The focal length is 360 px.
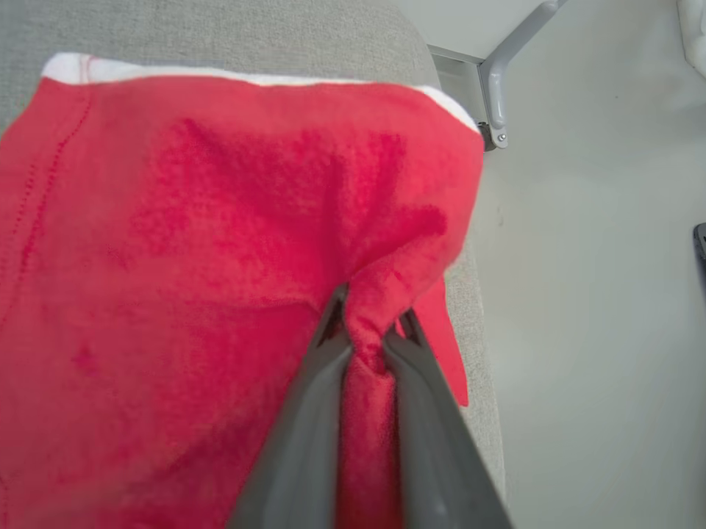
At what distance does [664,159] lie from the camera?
117.5cm

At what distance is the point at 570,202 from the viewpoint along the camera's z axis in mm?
934

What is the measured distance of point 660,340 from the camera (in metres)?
0.962

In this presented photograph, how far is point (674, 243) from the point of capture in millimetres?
1088

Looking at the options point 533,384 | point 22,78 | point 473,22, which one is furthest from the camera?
point 533,384

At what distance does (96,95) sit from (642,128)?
149.9 centimetres

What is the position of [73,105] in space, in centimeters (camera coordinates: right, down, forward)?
(-12.2, -6.9, 15.4)

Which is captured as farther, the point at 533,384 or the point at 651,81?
the point at 651,81

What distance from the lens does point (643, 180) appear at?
1096 millimetres

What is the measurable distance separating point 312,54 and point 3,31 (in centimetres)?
17.1

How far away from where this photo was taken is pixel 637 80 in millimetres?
1214

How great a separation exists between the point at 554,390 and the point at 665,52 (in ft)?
4.812

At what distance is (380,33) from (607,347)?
91.5 centimetres

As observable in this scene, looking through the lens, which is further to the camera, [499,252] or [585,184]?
[585,184]

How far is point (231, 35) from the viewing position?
0.744 ft

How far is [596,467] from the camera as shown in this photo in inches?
29.30

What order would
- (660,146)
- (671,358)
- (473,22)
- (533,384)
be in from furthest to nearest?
(660,146) > (671,358) > (533,384) > (473,22)

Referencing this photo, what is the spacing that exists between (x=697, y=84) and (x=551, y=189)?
1.179m

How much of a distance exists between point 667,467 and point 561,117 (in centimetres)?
94.6

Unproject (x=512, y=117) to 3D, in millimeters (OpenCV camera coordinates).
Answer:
(397, -370, 910)

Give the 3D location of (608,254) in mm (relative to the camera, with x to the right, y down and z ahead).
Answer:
(669, -26, 951)

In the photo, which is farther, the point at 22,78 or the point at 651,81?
the point at 651,81

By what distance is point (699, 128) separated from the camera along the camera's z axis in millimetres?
1334
